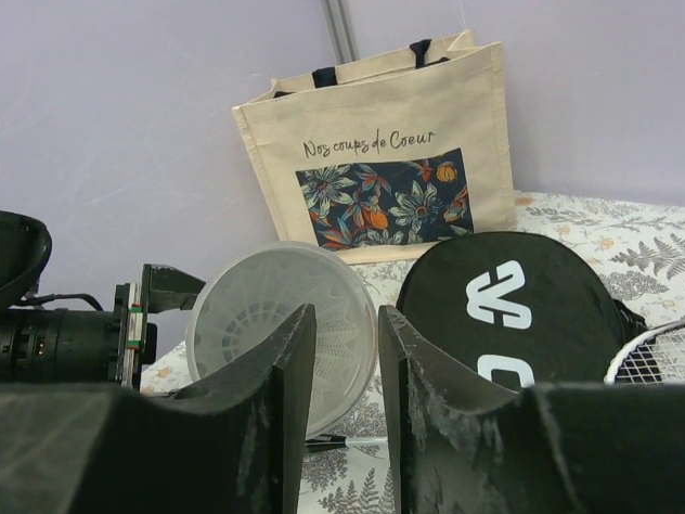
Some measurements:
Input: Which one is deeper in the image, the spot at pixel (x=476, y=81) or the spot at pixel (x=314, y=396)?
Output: Out of the spot at pixel (x=314, y=396) and the spot at pixel (x=476, y=81), the one further from the camera is the spot at pixel (x=476, y=81).
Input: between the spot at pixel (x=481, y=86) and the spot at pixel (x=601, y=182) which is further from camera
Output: Of the spot at pixel (x=481, y=86) and the spot at pixel (x=601, y=182), the one sitting further away is the spot at pixel (x=601, y=182).
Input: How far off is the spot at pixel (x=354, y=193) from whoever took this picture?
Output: The spot at pixel (x=354, y=193) lies at roughly 58.9 centimeters from the camera.
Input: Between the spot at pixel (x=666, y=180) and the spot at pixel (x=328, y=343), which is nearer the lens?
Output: Between the spot at pixel (x=328, y=343) and the spot at pixel (x=666, y=180), the one that comes first in depth is the spot at pixel (x=328, y=343).
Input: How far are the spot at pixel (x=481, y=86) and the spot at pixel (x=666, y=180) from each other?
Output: As the crow flies, the spot at pixel (x=481, y=86) to the spot at pixel (x=666, y=180) is 29.4 centimeters.
